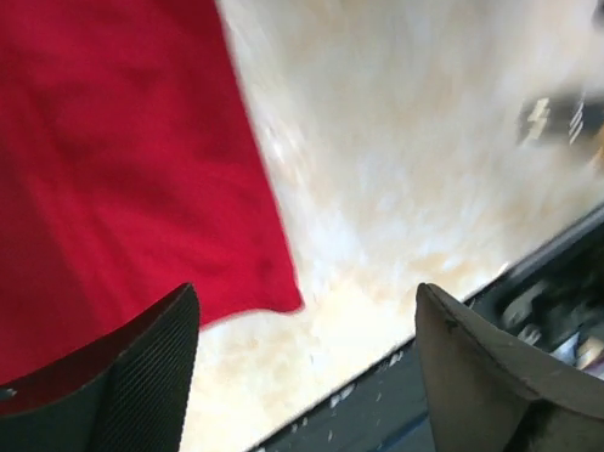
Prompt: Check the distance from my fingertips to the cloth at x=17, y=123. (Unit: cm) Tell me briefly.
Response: About 14.3 cm from the cloth.

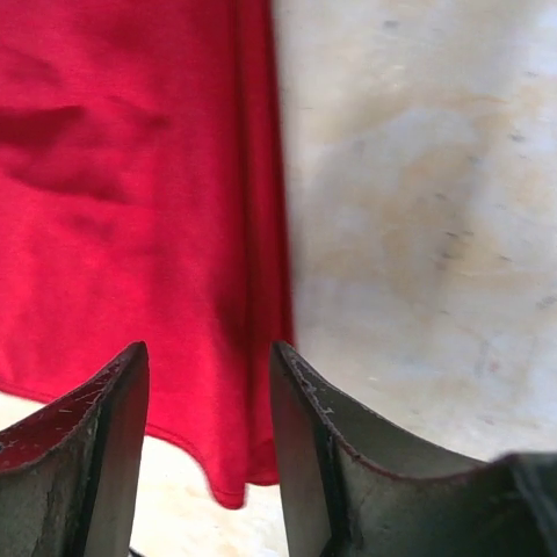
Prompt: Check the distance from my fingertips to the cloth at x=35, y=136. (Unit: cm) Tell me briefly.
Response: About 10.1 cm from the cloth.

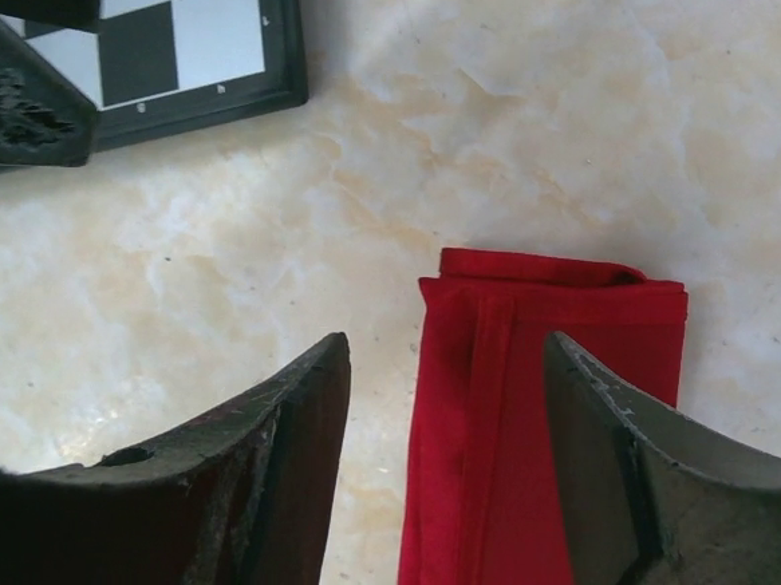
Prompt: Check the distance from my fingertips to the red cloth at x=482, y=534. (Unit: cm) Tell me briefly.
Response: About 7.9 cm from the red cloth.

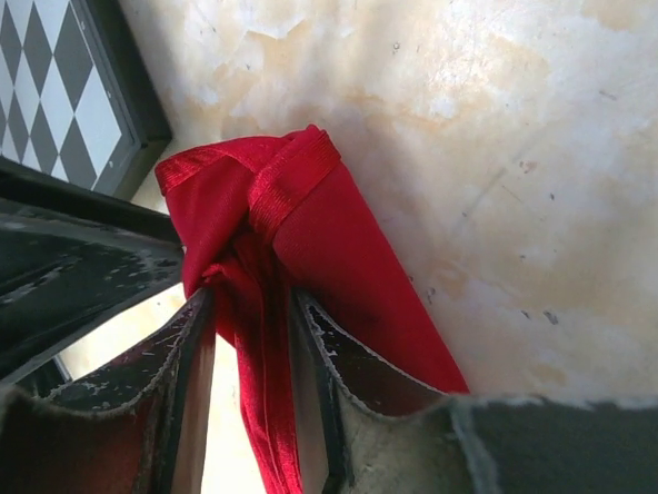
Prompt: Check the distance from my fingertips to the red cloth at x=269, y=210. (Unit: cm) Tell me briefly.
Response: About 3.5 cm from the red cloth.

